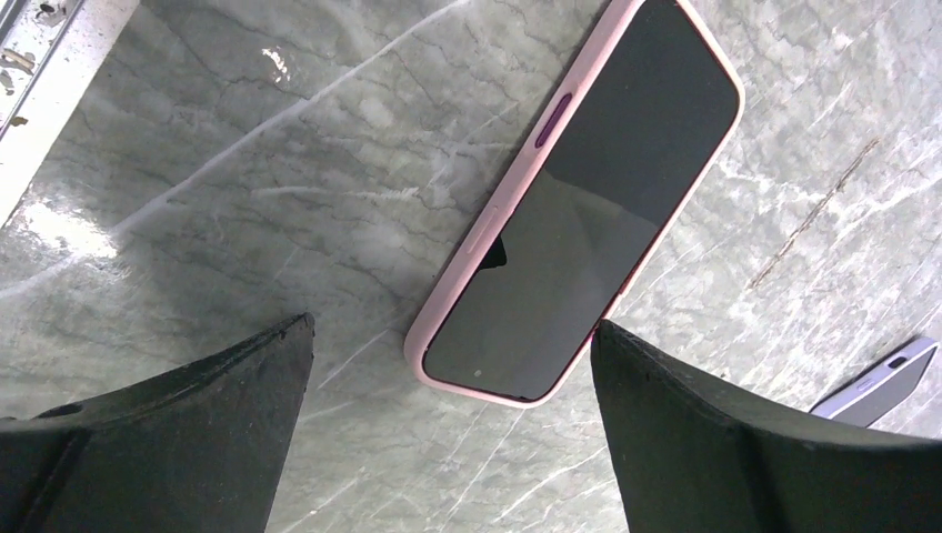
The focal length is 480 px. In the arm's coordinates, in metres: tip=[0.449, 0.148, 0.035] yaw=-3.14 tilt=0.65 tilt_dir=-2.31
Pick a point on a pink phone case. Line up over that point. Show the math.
Pink phone case: at (613, 32)
Spot straight below the gripper: (434, 308)
Gap right in the picture ≈ 0.057 m
Gap up in the picture ≈ 0.084 m
Picture right, in the arm's axes = (cos(yaw), sin(yaw)) = (cos(-3.14), sin(-3.14)) = (-1.000, -0.002)
Picture up, in the arm's axes = (-sin(yaw), cos(yaw)) = (0.002, -1.000)
Move = gap right * picture right + gap up * picture up = 0.057 * (-1.000, -0.002) + 0.084 * (0.002, -1.000) = (-0.057, -0.084) m
New position = tip + move = (0.449, 0.148) + (-0.057, -0.084) = (0.392, 0.064) m
Distance to move = sqrt((-0.057)^2 + (-0.084)^2) = 0.102 m
Lined up before the move (within 0.02 m)? 0.102 >= 0.02, so no
